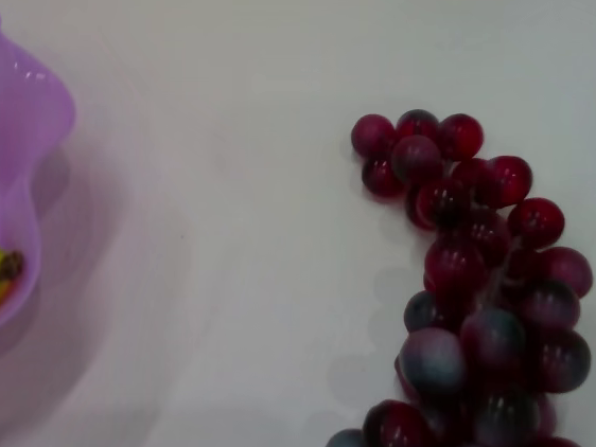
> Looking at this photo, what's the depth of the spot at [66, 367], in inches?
Looks like 11.0 inches.
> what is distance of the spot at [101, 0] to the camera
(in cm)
Roughly 37.2 centimetres.
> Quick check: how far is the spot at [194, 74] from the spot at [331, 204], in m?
It's about 0.107 metres.
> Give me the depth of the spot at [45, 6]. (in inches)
Close to 14.6 inches.
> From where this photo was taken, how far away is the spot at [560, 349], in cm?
Depth: 23.6 centimetres.
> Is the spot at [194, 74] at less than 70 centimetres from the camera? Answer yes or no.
Yes.
